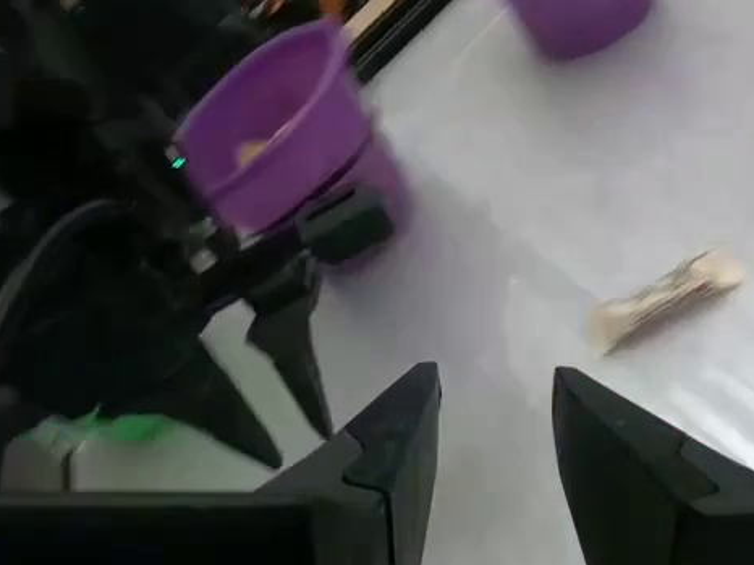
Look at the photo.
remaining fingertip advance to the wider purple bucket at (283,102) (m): 0.366
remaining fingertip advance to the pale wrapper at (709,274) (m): 0.162
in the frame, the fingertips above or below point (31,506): above
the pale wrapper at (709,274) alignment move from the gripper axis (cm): 12.2 right and 3.0 down
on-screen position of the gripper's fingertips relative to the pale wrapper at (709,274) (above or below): below
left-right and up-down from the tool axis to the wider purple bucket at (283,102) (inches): 5.9 left and 2.0 up
